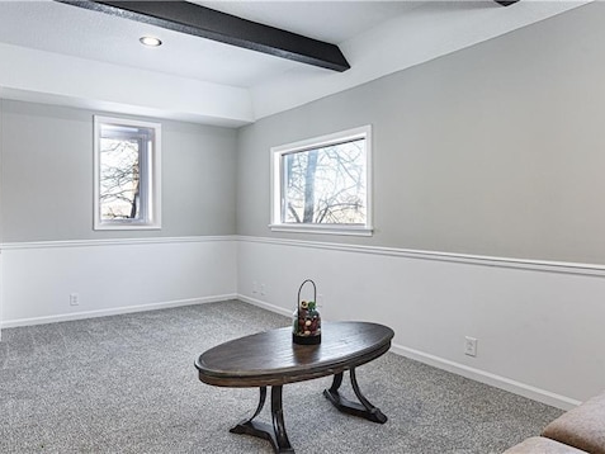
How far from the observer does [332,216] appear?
4630 millimetres

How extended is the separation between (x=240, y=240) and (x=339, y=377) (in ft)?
11.2

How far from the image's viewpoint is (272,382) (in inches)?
78.6

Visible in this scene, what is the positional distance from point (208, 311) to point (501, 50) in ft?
12.8

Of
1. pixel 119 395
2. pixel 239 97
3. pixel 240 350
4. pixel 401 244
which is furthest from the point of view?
pixel 239 97

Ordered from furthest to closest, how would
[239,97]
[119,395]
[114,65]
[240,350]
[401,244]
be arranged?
[239,97] → [114,65] → [401,244] → [119,395] → [240,350]

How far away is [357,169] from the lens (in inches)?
168

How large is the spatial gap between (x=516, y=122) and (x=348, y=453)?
7.38 ft

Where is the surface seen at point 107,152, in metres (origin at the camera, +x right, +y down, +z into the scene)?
(-2.27, -0.86, 5.08)

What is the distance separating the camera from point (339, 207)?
454 cm

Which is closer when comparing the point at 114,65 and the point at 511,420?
the point at 511,420

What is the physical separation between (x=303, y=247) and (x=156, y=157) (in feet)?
6.94

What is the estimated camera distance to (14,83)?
3.94m

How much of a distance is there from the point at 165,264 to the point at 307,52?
302 centimetres

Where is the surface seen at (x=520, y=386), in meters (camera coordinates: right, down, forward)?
(1.38, 1.01, 2.91)

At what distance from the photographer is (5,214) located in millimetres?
4324

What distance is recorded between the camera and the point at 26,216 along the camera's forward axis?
443 cm

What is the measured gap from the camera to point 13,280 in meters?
4.37

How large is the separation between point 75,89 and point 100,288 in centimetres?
214

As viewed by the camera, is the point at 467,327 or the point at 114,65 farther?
the point at 114,65

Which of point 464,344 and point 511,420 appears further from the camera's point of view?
point 464,344

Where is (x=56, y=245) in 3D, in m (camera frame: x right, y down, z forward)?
(-2.61, 0.19, 4.61)

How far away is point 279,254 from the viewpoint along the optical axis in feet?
17.0
